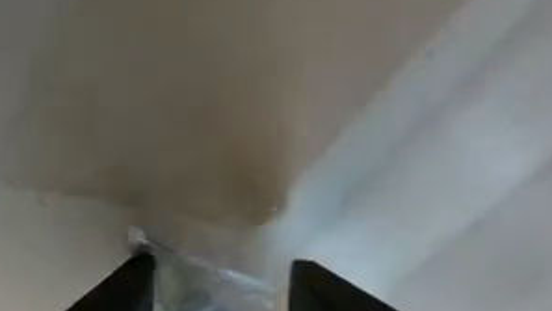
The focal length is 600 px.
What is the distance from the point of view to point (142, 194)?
9.1cm

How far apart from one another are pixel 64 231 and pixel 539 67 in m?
0.076

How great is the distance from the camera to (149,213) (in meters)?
0.094

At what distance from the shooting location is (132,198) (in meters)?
0.091

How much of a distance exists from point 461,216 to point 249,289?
43 mm

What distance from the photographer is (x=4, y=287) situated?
0.319 ft

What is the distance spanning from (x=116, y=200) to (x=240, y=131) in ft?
0.072

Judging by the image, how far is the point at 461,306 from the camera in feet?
0.517

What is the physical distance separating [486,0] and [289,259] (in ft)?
0.188

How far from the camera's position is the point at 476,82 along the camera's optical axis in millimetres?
96

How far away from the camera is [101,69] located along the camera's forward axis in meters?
0.072

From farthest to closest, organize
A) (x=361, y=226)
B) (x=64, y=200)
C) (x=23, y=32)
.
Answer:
1. (x=361, y=226)
2. (x=64, y=200)
3. (x=23, y=32)

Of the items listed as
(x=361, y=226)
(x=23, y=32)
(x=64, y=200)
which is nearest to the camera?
(x=23, y=32)

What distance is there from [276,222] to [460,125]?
0.033m

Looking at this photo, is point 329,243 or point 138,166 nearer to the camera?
point 138,166

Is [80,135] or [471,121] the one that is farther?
[471,121]

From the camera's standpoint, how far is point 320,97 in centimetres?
8.7

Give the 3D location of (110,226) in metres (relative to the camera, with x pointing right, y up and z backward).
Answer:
(-0.027, -0.011, -0.094)

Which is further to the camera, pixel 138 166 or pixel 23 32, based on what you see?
pixel 138 166

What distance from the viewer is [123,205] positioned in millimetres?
91

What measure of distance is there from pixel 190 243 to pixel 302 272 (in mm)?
19

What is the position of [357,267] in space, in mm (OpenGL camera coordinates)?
(16, -23, -128)

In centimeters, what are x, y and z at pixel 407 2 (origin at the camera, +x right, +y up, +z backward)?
(1.6, 1.9, -8.0)
